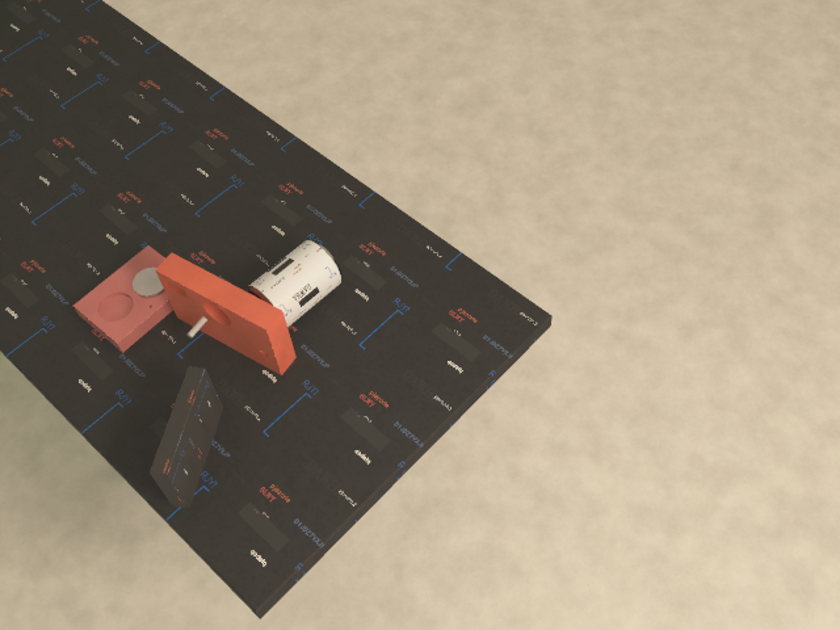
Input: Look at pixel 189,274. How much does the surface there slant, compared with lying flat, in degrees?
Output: 0 deg
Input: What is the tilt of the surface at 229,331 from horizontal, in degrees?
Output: 89 deg
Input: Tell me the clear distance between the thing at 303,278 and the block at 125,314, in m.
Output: 0.088m
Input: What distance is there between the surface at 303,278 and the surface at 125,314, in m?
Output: 0.252m
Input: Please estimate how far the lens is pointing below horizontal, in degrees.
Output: 57 deg
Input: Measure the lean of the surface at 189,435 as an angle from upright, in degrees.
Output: 1 deg
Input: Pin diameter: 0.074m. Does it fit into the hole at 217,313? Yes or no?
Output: no
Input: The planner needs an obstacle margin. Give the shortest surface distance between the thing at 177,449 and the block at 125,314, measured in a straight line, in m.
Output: 0.146m
